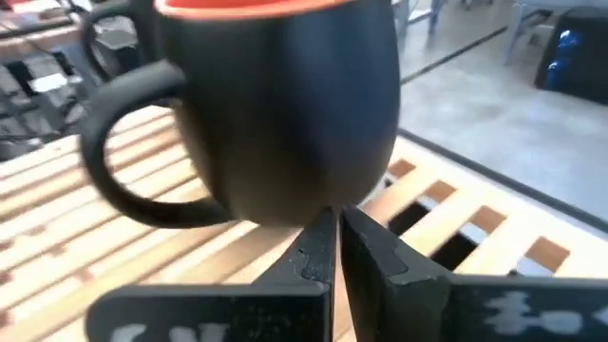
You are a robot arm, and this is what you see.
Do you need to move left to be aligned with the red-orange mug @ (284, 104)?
Yes.

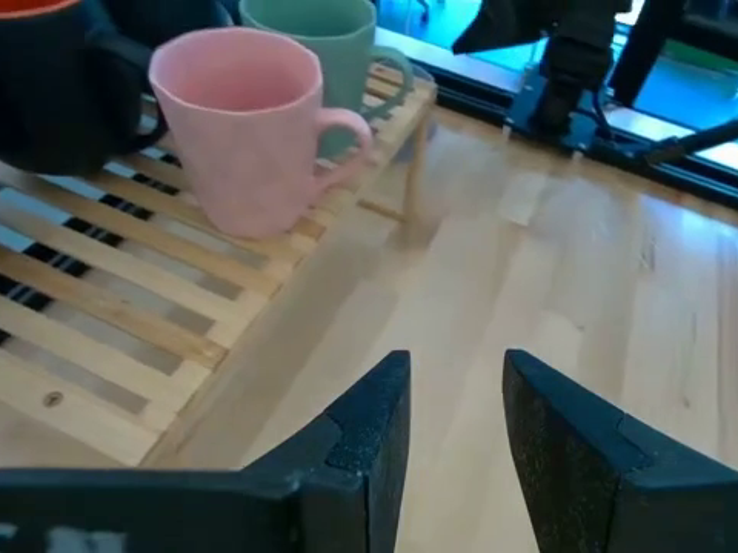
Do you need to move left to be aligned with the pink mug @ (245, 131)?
Yes.

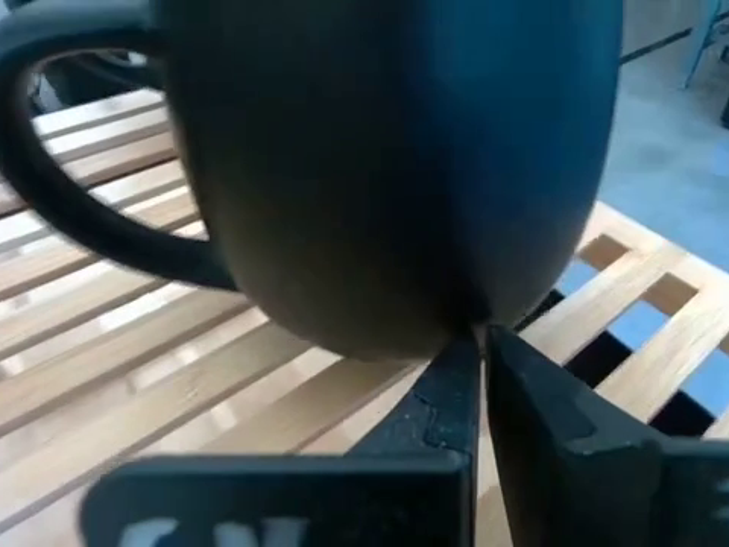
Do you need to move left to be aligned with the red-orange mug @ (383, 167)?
Yes.

